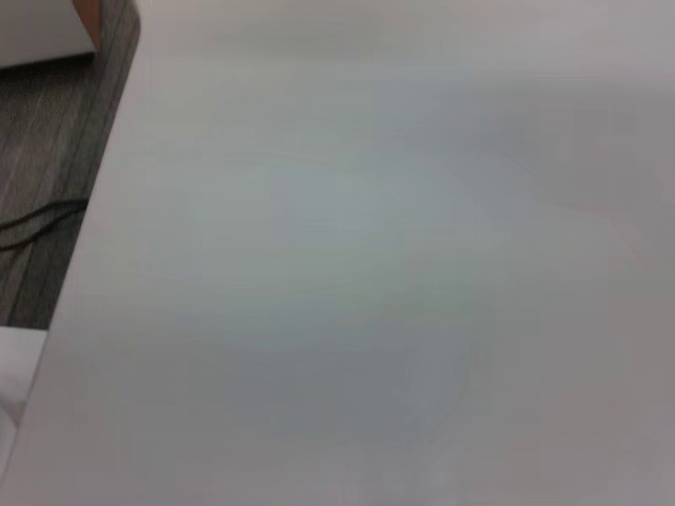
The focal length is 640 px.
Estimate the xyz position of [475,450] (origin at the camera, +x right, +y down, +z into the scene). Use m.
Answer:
(0.045, 0.067, 0.220)

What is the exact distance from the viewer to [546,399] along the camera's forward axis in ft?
0.747

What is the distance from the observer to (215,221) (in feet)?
0.841

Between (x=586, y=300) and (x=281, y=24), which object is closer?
(x=586, y=300)

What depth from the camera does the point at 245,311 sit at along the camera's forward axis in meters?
0.238

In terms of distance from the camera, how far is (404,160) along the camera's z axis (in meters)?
0.265

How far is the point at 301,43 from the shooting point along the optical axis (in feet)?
0.976

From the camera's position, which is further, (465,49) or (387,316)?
(465,49)

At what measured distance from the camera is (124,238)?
0.261 meters

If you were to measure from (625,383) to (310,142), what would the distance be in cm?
15.4

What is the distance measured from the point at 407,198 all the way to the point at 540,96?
7.7 centimetres

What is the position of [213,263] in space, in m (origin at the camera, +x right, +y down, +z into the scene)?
(-0.051, 0.003, 0.248)

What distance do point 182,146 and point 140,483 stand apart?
5.36 inches

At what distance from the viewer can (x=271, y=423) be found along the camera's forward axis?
0.727ft

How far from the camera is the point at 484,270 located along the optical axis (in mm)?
245

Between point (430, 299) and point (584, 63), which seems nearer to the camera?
point (430, 299)

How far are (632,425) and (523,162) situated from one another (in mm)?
108

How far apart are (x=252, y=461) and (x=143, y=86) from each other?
0.174 meters

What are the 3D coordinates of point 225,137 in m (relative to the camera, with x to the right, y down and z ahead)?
(-0.051, -0.050, 0.275)

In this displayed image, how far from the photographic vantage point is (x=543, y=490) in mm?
214
